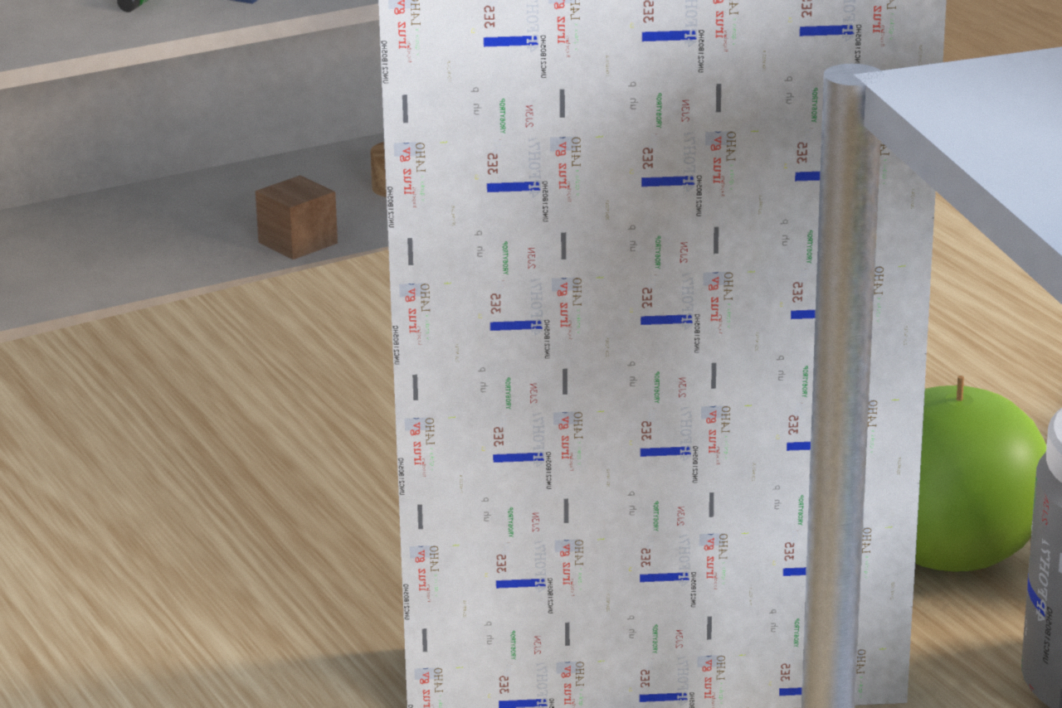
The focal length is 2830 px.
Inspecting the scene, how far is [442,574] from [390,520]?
169mm

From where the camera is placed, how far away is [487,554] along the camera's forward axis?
103.0cm

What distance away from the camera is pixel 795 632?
105.3 centimetres

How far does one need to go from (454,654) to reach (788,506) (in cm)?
13.6

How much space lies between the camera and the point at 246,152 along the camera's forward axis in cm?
224.7

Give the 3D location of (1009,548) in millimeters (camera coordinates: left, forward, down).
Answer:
(-191, 1131, 78)

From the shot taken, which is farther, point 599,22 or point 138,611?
point 138,611

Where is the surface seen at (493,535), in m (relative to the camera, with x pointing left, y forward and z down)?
(0.014, 1.027, 0.066)

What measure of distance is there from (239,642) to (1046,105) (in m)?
0.431

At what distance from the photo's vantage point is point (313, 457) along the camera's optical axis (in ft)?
4.096

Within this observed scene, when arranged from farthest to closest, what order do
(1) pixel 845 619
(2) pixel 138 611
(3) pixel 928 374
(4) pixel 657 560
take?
(3) pixel 928 374
(2) pixel 138 611
(4) pixel 657 560
(1) pixel 845 619

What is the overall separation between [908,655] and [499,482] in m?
0.173

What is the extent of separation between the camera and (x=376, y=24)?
7.393 ft

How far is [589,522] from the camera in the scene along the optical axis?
1026 mm

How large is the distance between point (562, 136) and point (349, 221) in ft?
3.918

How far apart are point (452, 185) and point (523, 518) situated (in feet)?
0.440

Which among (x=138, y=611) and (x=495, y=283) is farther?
(x=138, y=611)

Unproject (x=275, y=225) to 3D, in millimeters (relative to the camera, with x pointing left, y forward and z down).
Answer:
(189, 2086, -94)

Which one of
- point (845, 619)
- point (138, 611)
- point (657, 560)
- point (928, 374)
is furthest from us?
point (928, 374)

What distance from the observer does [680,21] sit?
37.03 inches

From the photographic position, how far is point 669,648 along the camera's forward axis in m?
1.053

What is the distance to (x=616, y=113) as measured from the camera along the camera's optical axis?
0.954m
